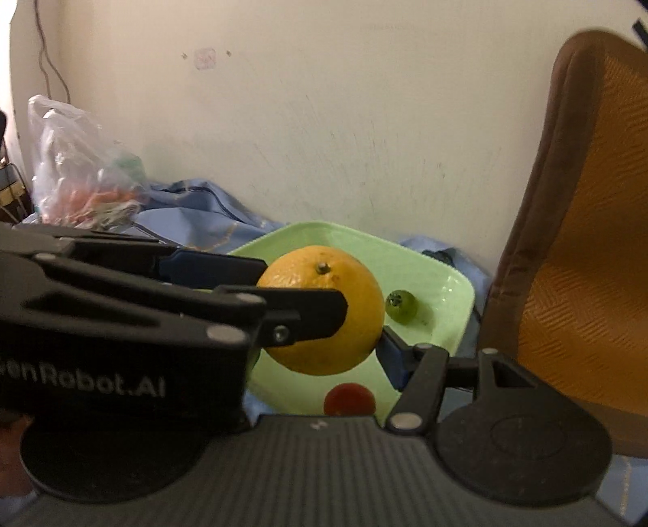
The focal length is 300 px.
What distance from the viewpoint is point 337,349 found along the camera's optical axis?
0.118m

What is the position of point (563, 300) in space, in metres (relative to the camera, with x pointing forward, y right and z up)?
(0.205, 0.226, -0.036)

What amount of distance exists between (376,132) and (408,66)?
0.225ft

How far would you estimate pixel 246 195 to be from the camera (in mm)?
365

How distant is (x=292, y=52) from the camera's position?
0.789ft

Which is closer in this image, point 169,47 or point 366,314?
point 366,314

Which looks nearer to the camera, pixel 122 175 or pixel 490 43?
pixel 490 43

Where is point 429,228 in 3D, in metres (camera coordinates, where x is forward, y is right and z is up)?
(0.274, 0.109, 0.031)

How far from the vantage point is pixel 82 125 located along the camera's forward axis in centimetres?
29.0

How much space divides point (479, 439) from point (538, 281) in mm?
242

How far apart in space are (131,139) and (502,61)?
1.733 feet

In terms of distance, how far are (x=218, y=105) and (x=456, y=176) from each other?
27.2 centimetres

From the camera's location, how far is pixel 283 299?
0.302 ft

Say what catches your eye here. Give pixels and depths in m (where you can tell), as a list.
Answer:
- tray [442,284]: 0.231 m
- small red fruit [349,399]
- small green fruit [401,305]: 0.231 m

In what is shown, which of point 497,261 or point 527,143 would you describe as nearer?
point 527,143

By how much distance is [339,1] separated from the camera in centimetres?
19.3

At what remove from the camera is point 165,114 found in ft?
1.168

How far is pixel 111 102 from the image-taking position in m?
0.394
